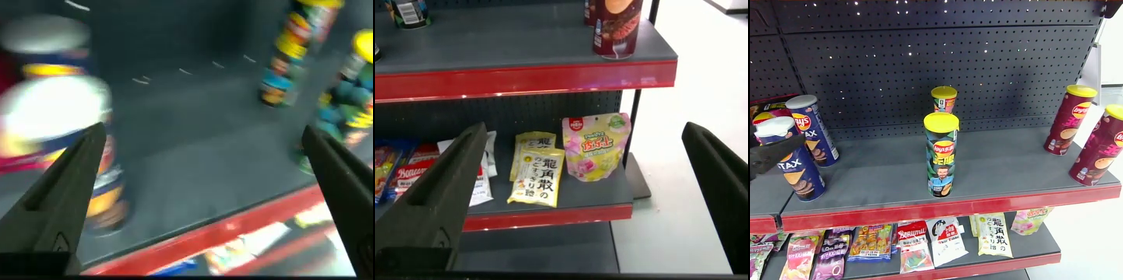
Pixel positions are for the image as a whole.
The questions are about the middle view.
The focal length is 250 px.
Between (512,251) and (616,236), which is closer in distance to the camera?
(512,251)

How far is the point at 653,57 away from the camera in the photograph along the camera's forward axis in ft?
1.286

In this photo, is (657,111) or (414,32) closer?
(414,32)

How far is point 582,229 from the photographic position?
110.7cm

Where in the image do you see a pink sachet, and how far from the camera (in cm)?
[595, 148], 68.7 cm

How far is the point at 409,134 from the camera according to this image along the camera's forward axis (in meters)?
0.867

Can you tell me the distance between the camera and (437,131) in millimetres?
869

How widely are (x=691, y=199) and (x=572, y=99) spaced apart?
3.361 feet

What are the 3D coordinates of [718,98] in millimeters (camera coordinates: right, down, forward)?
(1275, -337, 2085)

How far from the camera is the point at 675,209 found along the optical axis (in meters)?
1.396

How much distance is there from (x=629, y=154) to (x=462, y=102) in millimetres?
1099

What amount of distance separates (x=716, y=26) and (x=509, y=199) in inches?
129.29

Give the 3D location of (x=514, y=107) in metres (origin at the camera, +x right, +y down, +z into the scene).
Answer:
(-0.153, -0.105, 0.840)

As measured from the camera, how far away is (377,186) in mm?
721

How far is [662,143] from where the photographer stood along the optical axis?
174.7cm

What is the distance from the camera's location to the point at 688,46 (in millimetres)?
2627

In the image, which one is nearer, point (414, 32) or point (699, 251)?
point (414, 32)

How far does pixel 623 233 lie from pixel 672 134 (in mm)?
855
